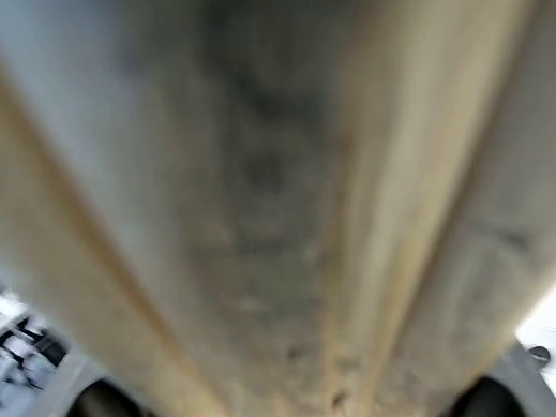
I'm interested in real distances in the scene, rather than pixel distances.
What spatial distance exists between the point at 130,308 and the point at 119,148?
1.25 inches

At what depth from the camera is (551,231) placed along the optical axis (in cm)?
5.9

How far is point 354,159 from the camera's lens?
6.1cm

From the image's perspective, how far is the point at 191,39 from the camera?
6.4 cm

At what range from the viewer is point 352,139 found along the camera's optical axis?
0.199ft

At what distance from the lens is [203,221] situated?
64mm

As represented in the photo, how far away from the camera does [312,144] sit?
0.061 meters

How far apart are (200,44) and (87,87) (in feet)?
0.083

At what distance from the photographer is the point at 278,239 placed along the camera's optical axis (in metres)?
0.061

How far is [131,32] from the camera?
6.6 centimetres

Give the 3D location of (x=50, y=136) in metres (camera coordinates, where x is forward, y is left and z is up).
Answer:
(0.072, 0.047, 0.015)

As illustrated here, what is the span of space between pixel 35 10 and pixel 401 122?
0.078m

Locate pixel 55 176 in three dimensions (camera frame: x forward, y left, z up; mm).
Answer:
(70, 45, 7)

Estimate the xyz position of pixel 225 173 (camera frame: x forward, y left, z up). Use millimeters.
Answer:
(64, 10, 7)

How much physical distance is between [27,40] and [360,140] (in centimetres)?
7.2

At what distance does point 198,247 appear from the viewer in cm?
6.4

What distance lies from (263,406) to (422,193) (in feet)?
0.158

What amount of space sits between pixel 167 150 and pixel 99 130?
15mm
